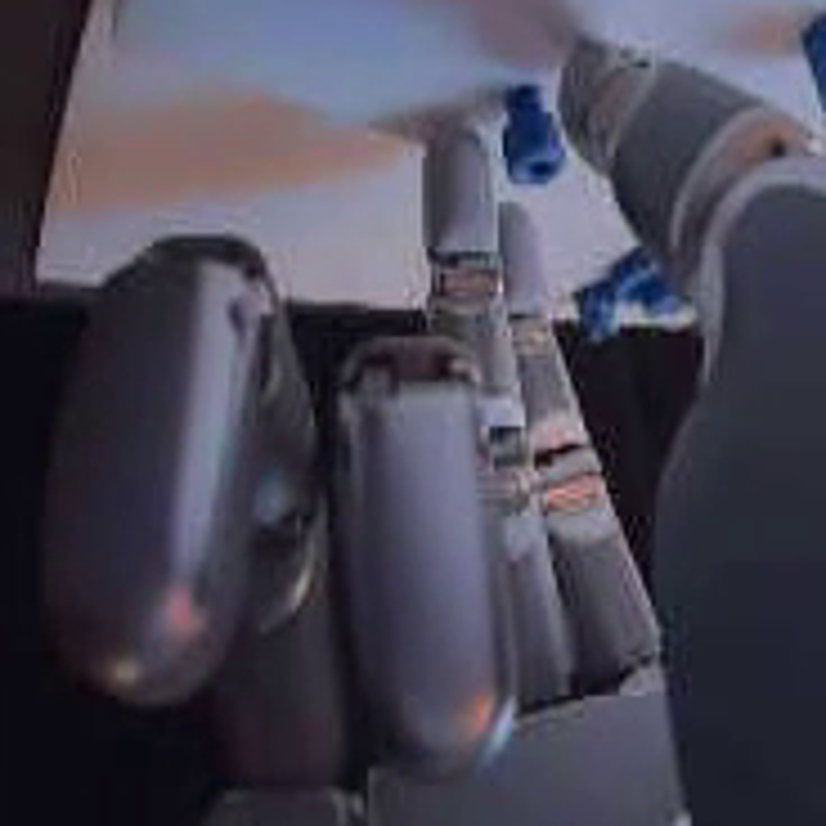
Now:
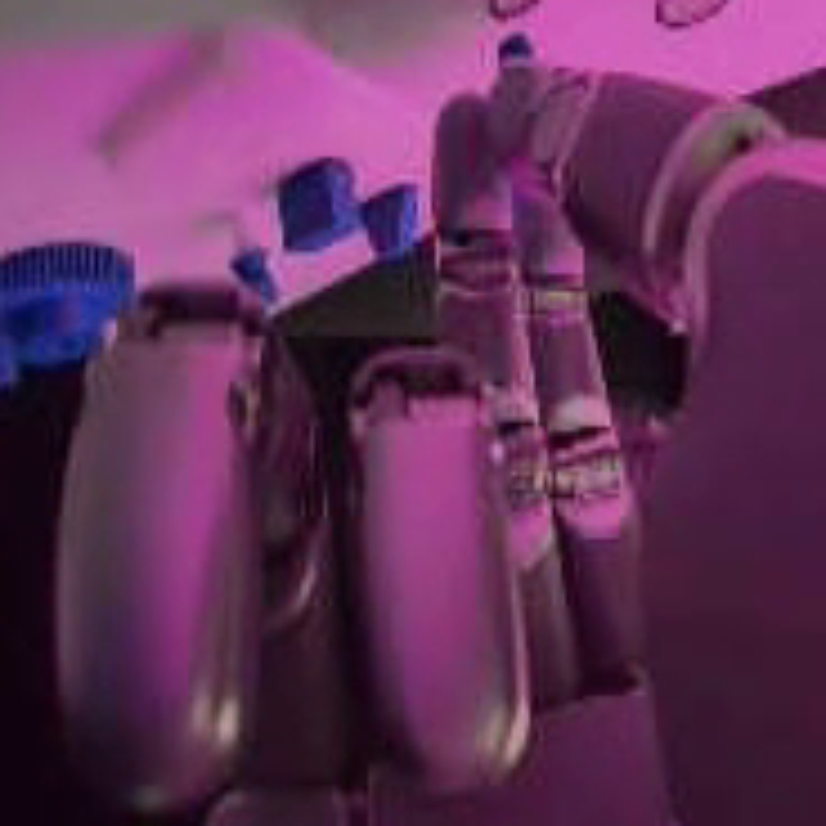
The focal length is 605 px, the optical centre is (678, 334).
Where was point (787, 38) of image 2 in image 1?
out of view
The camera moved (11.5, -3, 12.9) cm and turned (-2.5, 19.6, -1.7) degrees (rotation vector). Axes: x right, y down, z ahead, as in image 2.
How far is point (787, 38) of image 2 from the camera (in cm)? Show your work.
Same point in image 1: out of view, so can't triangulate
Depth by eye ≈ 21.0 cm
